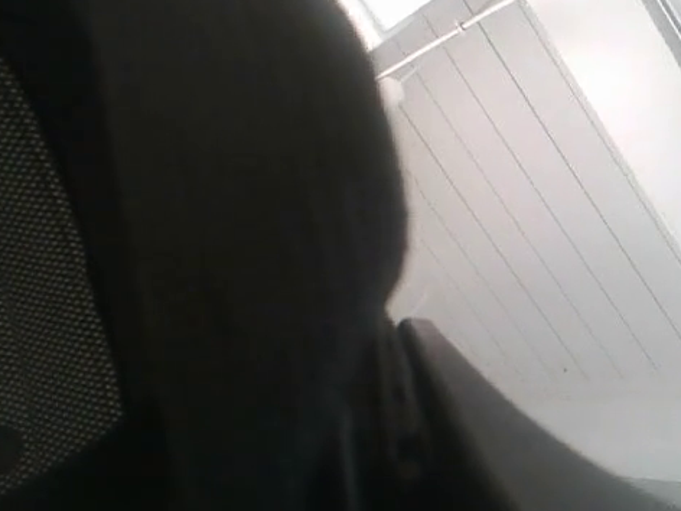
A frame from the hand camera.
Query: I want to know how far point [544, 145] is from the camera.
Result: 4.77 m
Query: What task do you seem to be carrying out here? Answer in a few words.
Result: Unclear; the view is mostly blocked
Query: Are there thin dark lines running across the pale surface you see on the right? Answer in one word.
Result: Yes
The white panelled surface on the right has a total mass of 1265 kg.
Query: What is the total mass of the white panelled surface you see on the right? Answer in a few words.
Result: 1265 kg
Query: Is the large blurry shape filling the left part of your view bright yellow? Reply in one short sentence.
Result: No, it is very dark, almost black.
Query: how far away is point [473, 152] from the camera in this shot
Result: 5.27 m
